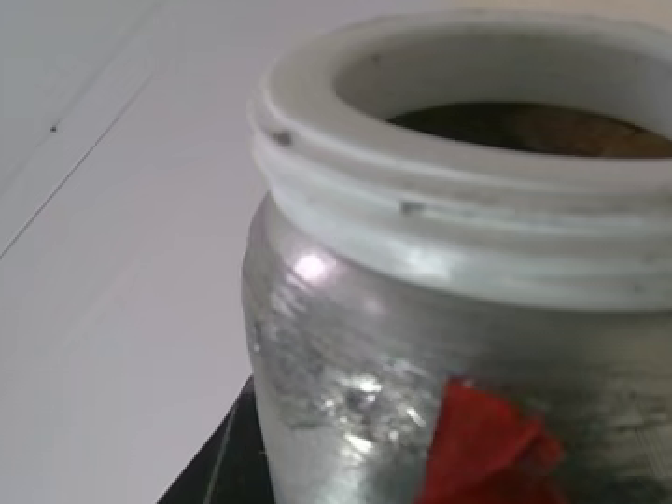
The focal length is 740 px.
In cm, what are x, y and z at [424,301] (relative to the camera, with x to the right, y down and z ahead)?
(0.6, 0.4, 5.3)

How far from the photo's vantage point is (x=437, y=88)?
6.5 cm

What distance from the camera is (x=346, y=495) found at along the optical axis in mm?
55

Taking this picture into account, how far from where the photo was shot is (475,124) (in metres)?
0.067

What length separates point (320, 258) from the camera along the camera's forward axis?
5.6cm

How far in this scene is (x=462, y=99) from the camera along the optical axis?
66 millimetres

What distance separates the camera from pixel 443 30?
0.063m

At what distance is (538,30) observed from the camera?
0.062 metres

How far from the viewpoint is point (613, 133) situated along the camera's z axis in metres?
0.065

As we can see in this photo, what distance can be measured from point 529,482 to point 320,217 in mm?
25

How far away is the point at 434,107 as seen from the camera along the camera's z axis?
2.61 inches

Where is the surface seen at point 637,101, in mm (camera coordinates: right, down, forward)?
(26, -13, 63)

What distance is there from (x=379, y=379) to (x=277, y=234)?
0.046ft

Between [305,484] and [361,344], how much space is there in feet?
0.042

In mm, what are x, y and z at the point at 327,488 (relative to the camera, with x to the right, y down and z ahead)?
(-1, 18, 56)

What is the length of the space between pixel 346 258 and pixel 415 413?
0.013 metres
